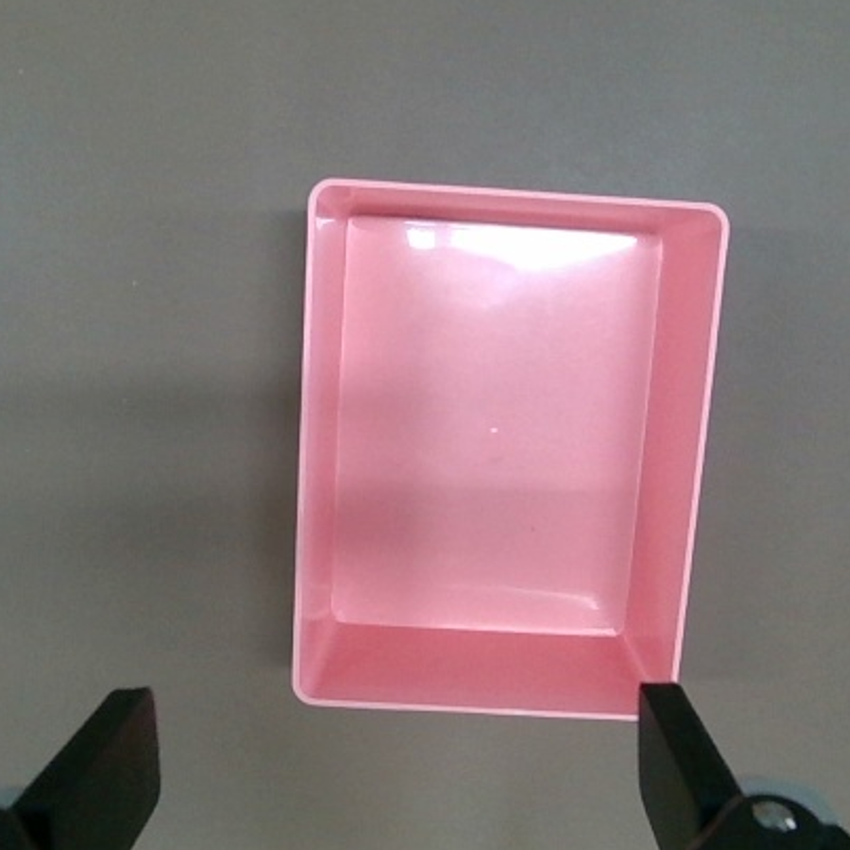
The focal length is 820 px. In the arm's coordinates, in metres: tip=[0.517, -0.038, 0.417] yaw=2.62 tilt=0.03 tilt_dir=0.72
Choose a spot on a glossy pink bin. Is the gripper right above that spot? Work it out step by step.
Glossy pink bin: pixel (511, 355)
Spot straight below the gripper: (436, 401)
Error right in the image ~ 0.053 m
Error up in the image ~ 0.032 m
Image right, in the arm's axes = (cos(yaw), sin(yaw)) = (cos(2.62), sin(2.62)) = (-0.867, 0.498)
Image up, in the arm's axes = (-sin(yaw), cos(yaw)) = (-0.498, -0.867)
Move = error right * image right + error up * image up = 0.053 * (-0.867, 0.498) + 0.032 * (-0.498, -0.867) = (-0.062, -0.001) m
Goal = tip + move = (0.517, -0.038) + (-0.062, -0.001) = (0.455, -0.039) m
Distance to move = sqrt((-0.062)**2 + (-0.001)**2) = 0.062 m
Lined up (within 0.02 m)? 0.062 >= 0.02, so no
